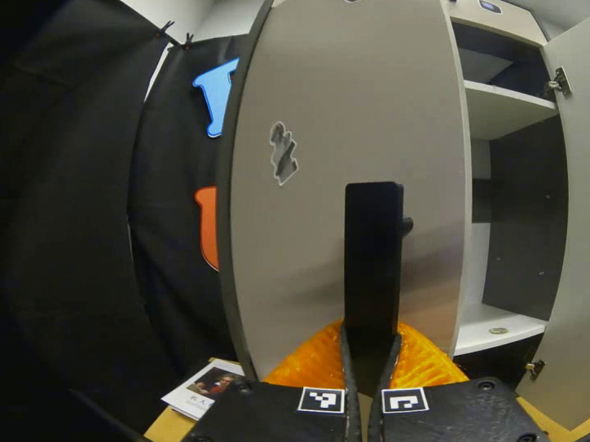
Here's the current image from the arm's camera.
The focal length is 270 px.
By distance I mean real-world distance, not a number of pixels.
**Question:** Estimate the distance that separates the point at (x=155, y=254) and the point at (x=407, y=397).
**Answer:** Around 84.4 centimetres, point to point.

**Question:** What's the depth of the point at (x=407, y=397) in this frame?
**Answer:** Its depth is about 5.8 centimetres.

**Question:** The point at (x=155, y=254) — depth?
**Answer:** That's 74.6 centimetres.

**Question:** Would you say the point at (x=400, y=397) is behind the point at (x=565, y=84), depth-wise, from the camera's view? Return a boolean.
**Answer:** false

